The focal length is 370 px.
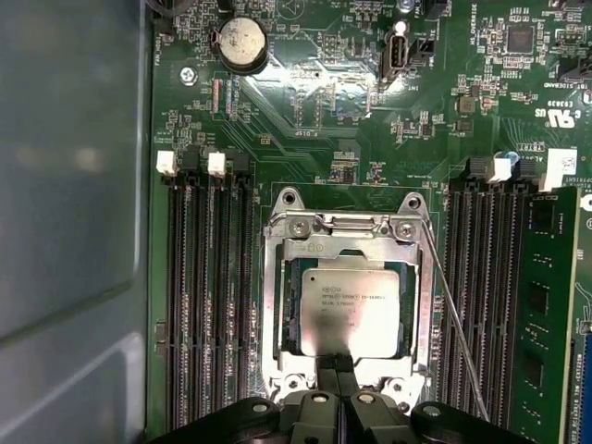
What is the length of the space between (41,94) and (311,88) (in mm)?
103

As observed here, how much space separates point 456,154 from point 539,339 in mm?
85

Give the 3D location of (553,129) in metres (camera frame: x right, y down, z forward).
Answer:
(0.116, -0.044, 0.162)

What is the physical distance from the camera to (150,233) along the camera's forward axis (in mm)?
163

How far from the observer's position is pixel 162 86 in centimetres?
16.1

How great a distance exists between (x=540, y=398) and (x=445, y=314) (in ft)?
0.153

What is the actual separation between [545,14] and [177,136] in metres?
0.171

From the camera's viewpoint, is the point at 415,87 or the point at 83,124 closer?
the point at 83,124

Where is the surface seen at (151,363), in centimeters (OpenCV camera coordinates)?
(-6.5, 6.1, 16.6)

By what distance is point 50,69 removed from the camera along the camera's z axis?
0.327 ft

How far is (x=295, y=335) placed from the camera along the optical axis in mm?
163

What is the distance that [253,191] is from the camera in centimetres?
16.3

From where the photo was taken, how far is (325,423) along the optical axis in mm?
96

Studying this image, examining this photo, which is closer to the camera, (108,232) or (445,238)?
(108,232)

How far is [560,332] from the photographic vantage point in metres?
0.137

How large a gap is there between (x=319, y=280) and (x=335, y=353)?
0.033 m

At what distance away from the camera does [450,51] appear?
16.1cm

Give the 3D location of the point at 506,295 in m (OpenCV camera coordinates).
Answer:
(0.094, 0.029, 0.161)

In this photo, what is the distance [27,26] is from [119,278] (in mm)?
88

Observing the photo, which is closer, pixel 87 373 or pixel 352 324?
pixel 87 373

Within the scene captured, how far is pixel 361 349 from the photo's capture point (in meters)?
0.159
